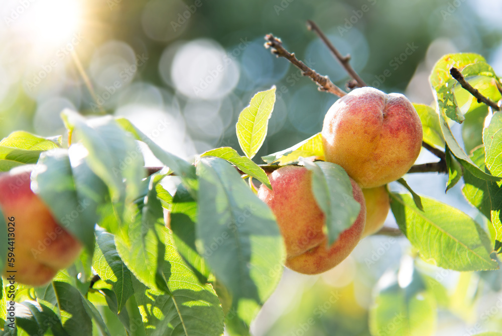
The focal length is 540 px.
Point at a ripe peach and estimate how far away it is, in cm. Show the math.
Position in the image: (308, 222)
Edge pixels: (274, 171), (336, 264)
Size in pixels = sqrt((336 - 274)^2 + (264 - 171)^2) = 112 px
True size ≈ 6.7 cm
Depth = focal length * true size / size in pixels = 540 * 6.7 / 112 = 32.3 cm
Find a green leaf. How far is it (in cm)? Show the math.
Position in the image: (145, 240)
Edge pixels: (144, 282), (151, 176)
Size in pixels = sqrt((151 - 144)^2 + (282 - 176)^2) = 106 px
True size ≈ 5.6 cm
Depth = focal length * true size / size in pixels = 540 * 5.6 / 106 = 28.5 cm
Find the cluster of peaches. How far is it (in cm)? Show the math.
Position in the image: (368, 165)
Edge pixels: (286, 265), (402, 96)
Size in pixels = sqrt((402 - 286)^2 + (265 - 96)^2) = 205 px
True size ≈ 12.8 cm
Depth = focal length * true size / size in pixels = 540 * 12.8 / 205 = 33.7 cm
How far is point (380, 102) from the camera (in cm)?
34.5
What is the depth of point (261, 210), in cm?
25.3
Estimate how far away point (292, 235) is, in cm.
31.4
